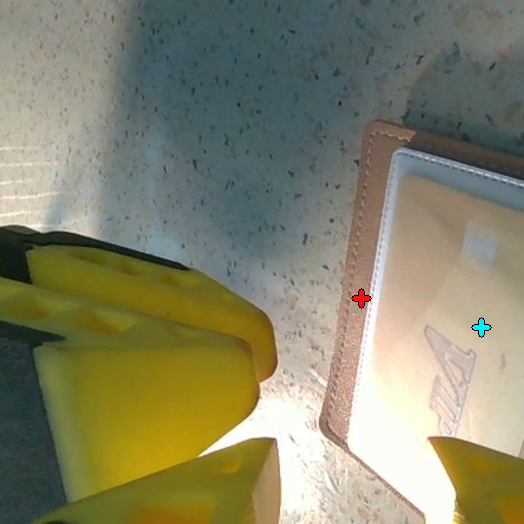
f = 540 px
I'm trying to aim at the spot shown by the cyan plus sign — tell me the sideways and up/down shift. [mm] Just 30 millimeters to the right and 4 millimeters up.
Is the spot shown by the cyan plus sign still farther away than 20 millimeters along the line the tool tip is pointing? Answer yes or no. yes
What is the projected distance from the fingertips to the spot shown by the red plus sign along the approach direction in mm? Approximately 65 millimeters.
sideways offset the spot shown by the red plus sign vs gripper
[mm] About 3 millimeters to the right, I think.
